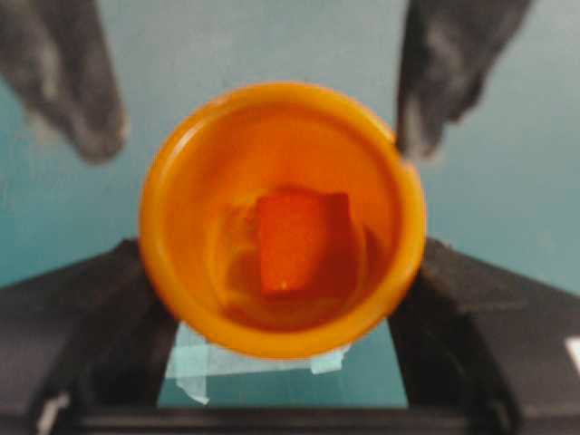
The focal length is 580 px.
Q: Is distance camera to point x=562, y=124 smaller than 0.1 metres?
A: No
Q: depth of point x=512, y=210
A: 0.230 metres
Q: Any idea how far point x=84, y=207 is from point x=512, y=210?
A: 0.177 metres
Q: Depth to point x=365, y=344, please.
A: 0.224 metres
